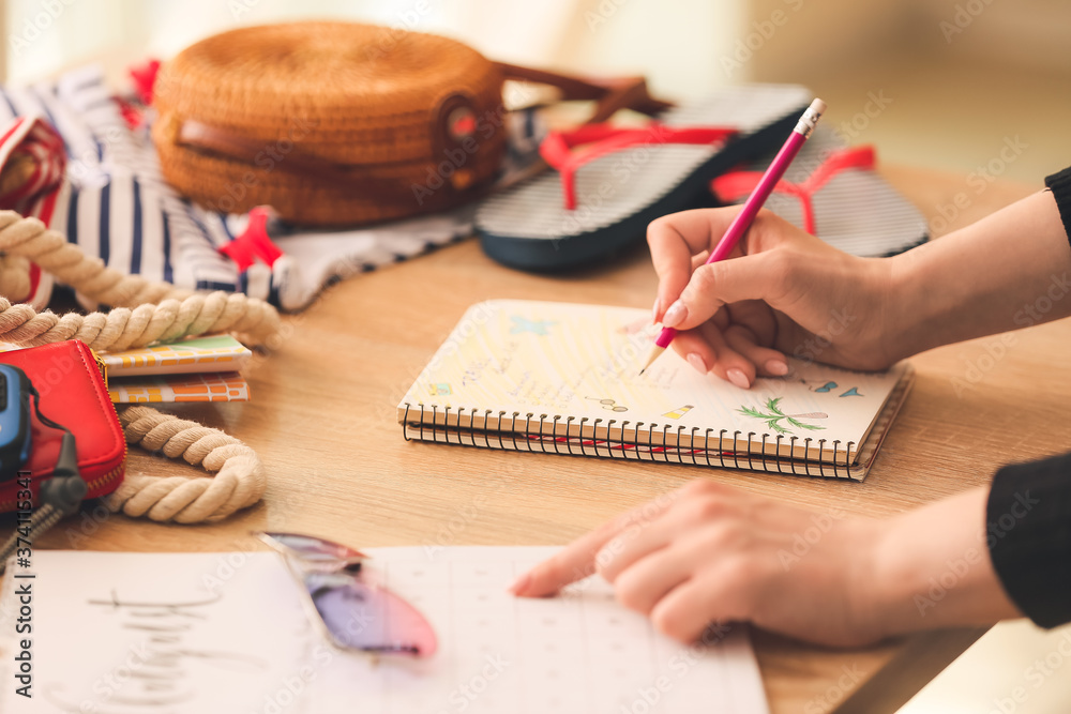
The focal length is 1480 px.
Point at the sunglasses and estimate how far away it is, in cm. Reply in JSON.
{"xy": [352, 598], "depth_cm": 54.4}
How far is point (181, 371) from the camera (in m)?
0.65
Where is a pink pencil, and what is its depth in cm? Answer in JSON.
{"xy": [753, 204], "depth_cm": 67.3}
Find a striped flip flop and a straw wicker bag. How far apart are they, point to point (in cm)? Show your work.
Striped flip flop: pixel (632, 178), depth ≈ 86.1 cm
Straw wicker bag: pixel (329, 122), depth ≈ 81.0 cm
Difference in the image plane ≈ 17.1 cm
Depth difference = 86.1 − 81.0 = 5.1 cm
Distance = √(difference in the image plane² + depth difference²) = √(17.1² + 5.1²) = 17.8 cm
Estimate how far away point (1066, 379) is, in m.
0.70
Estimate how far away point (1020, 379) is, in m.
0.70
